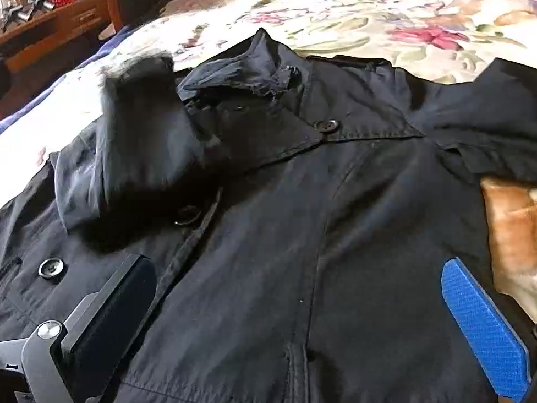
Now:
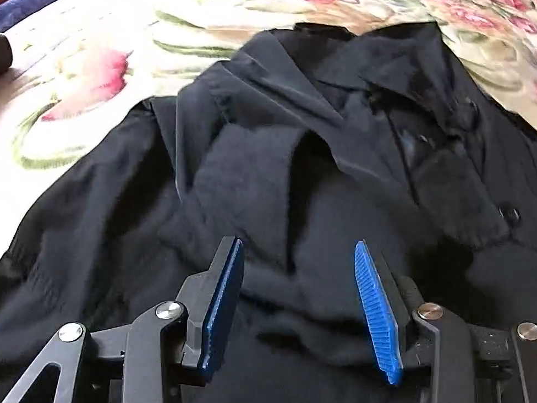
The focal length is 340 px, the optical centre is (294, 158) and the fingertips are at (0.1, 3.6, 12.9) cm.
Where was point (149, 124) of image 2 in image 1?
[47, 166]
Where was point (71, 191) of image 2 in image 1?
[2, 215]
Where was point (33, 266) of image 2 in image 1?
out of view
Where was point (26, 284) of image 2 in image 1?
out of view
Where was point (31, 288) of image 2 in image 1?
out of view
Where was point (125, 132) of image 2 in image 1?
[35, 176]
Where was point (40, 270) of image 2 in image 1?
out of view
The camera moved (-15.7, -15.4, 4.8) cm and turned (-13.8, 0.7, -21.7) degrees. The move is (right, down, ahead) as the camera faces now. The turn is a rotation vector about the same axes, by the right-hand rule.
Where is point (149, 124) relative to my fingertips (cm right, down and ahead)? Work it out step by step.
Same point in image 1: (47, 166)
Lens distortion: too large to triangulate
Depth by eye: about 26.7 cm
Right of the camera: about -12.2 cm
Down from the camera: about -2.9 cm
Offset = (right, down, depth) - fingertips = (-12.2, -2.9, 26.7) - (0.1, 3.6, 12.9) = (-12.3, -6.5, 13.8) cm
Would closing now pinch that exact spot? no
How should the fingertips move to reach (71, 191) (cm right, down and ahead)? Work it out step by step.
Same point in image 1: (2, 215)
Lens distortion: too large to triangulate
Depth by eye: about 21.8 cm
Right of the camera: about -17.1 cm
Down from the camera: about 2.5 cm
Offset = (right, down, depth) - fingertips = (-17.1, 2.5, 21.8) - (0.1, 3.6, 12.9) = (-17.2, -1.1, 8.9) cm
Would closing now pinch that exact spot? no
